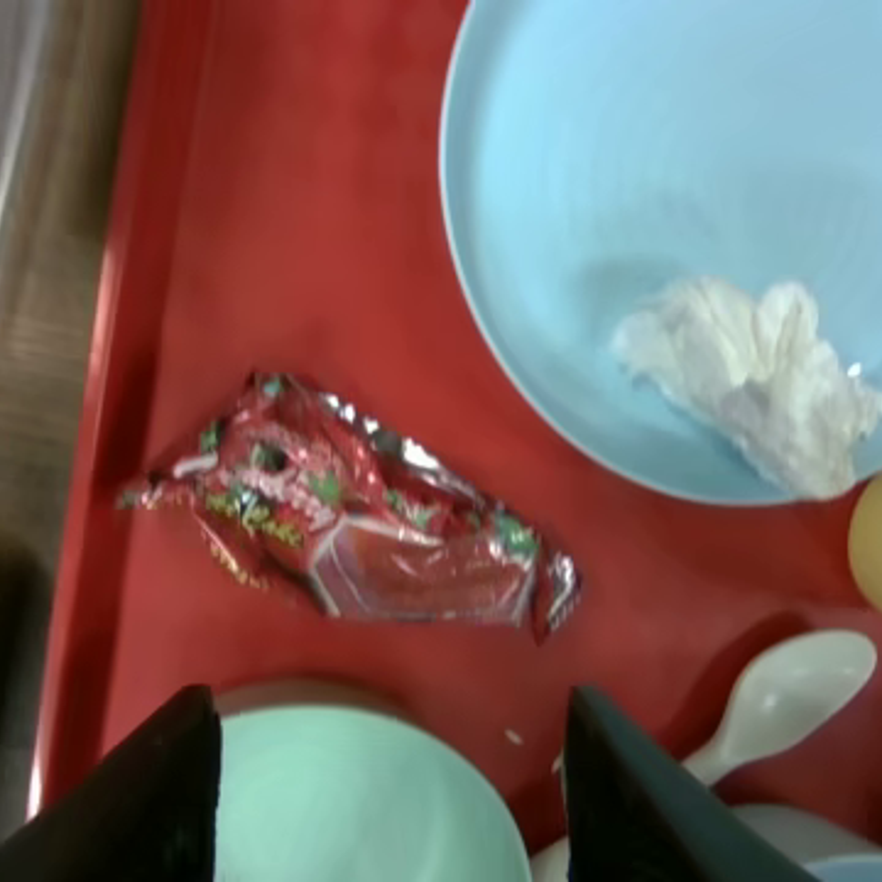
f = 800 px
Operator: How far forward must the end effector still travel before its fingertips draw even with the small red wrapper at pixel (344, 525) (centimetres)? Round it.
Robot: 11 cm along the approach axis.
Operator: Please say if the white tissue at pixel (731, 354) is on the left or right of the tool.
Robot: Right, I think.
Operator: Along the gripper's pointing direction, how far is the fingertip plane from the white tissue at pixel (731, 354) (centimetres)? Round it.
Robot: 12 cm ahead.
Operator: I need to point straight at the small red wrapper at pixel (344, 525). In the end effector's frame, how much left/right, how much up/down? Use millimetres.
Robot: You'd move 13 mm to the left and 39 mm down.
